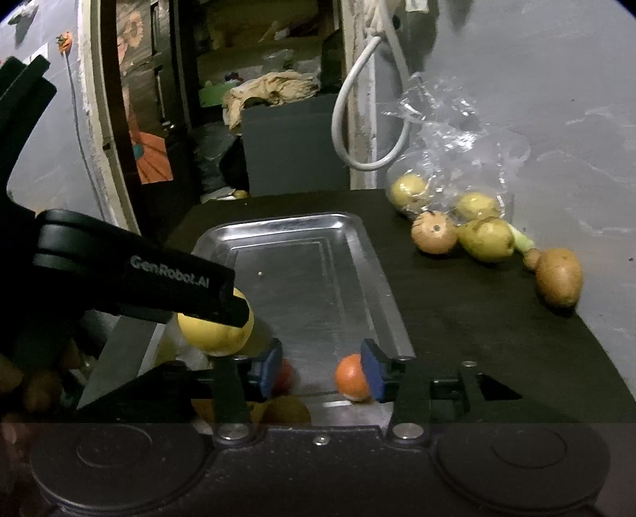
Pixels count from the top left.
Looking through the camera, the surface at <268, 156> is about 1.049 m away.
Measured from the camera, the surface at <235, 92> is 1.228 m away.
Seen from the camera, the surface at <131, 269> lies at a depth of 0.085 m.
